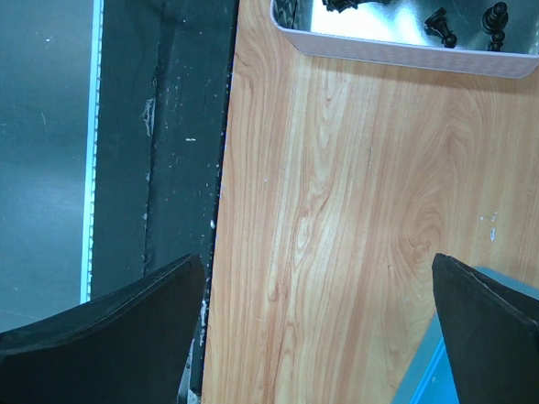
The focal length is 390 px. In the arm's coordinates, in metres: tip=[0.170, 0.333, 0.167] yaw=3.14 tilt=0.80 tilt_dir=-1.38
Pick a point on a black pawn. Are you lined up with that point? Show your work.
Black pawn: at (436, 25)
Where the gripper would land if lowered vertically: (353, 220)
Offset right in the picture: about 0.058 m
Offset up in the picture: about 0.134 m
Picture right, in the arm's axes = (cos(yaw), sin(yaw)) = (cos(3.14), sin(3.14)) = (-1.000, 0.002)
Picture up, in the arm's axes = (-sin(yaw), cos(yaw)) = (-0.002, -1.000)
Move = offset right * picture right + offset up * picture up = 0.058 * (-1.000, 0.002) + 0.134 * (-0.002, -1.000) = (-0.058, -0.134) m
New position = tip + move = (0.170, 0.333) + (-0.058, -0.134) = (0.112, 0.199) m
Distance to move = sqrt((-0.058)^2 + (-0.134)^2) = 0.146 m
Lined up (within 0.02 m)? 0.146 >= 0.02, so no
